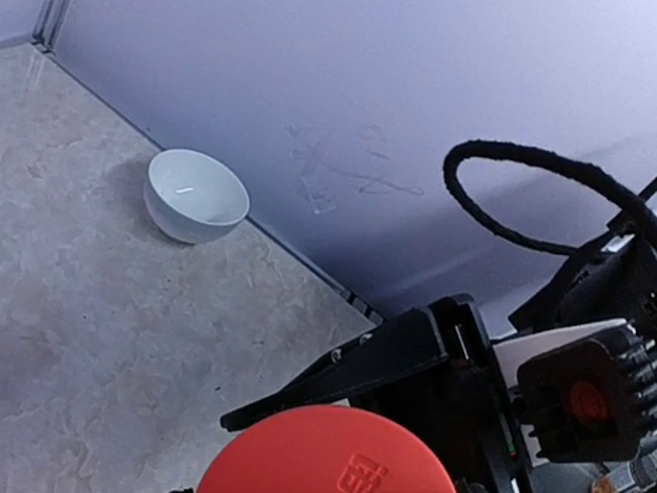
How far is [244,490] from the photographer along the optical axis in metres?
0.079

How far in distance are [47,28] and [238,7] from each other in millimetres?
348

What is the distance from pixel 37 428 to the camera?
316mm

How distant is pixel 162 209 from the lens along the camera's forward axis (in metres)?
0.481

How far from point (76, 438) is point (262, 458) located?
0.330 m

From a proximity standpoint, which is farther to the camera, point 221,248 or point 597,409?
point 221,248

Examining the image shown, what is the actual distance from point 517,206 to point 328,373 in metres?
0.514

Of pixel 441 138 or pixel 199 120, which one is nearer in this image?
pixel 441 138

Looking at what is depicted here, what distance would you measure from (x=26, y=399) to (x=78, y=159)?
0.304 m

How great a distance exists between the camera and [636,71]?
0.479 m

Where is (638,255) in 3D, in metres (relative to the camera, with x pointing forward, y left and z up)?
(0.199, -0.142, -0.003)

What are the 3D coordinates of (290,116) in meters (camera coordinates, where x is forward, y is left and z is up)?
(0.644, 0.050, 0.173)

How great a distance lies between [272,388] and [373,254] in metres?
0.282

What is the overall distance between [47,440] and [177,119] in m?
0.507

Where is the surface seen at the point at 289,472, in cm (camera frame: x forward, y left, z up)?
(8.0, 0.7, -3.9)

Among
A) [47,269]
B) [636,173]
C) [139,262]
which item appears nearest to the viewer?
[47,269]

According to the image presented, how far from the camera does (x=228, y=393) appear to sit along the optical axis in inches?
17.58

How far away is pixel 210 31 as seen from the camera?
62.0cm

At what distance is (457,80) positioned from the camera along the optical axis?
558 mm

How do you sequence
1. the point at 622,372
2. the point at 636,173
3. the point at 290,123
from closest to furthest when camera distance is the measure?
the point at 622,372
the point at 636,173
the point at 290,123

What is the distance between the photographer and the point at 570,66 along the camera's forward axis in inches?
19.88

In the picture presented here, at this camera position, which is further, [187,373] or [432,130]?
[432,130]

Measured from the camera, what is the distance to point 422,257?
2.226ft
